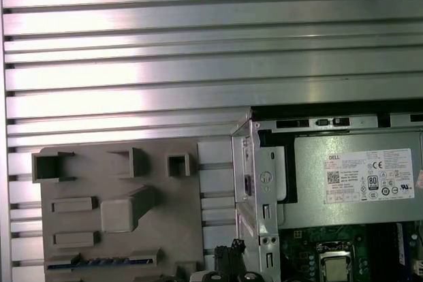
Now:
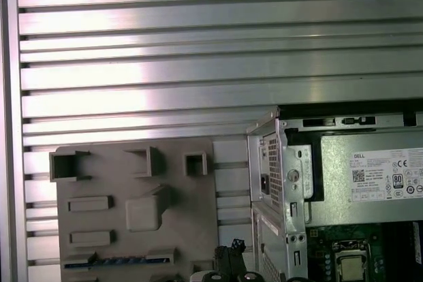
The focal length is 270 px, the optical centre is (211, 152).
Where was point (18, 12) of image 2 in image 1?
[3, 13]
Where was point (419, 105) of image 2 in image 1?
[394, 107]
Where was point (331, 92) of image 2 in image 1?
[316, 93]
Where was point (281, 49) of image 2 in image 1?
[266, 50]
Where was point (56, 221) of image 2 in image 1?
[40, 221]
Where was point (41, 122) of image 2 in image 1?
[27, 123]
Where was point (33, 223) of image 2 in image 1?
[17, 223]
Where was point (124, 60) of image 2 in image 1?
[109, 61]
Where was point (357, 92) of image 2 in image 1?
[343, 92]
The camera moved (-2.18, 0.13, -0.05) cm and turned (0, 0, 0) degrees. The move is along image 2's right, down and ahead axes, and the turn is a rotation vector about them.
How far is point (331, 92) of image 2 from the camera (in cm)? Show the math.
Same point in image 1: (316, 93)
Lens distortion: small
Corrected for the turn = (316, 93) rotated by (0, 0, 0) degrees = (316, 93)
Shift in x = 316 - 331 = -15 px
Pixels from centre = 316 - 211 = 105 px
Depth = (focal length × move right - pixels from centre × move ahead) / shift = (270 × (-2.18) - 105 × (-0.05)) / (-15) = (-588.6 - (-5.25)) / (-15) = -583.35 / (-15) = 38.9 cm
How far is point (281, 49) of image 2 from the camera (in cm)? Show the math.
Same point in image 1: (266, 50)
Lens distortion: small
Corrected for the turn = (266, 50) rotated by (0, 0, 0) degrees = (266, 50)
Shift in x = 266 - 281 = -15 px
Pixels from centre = 266 - 211 = 55 px
Depth = (focal length × move right - pixels from centre × move ahead) / shift = (270 × (-2.18) - 55 × (-0.05)) / (-15) = (-588.6 - (-2.75)) / (-15) = -585.85 / (-15) = 39.1 cm
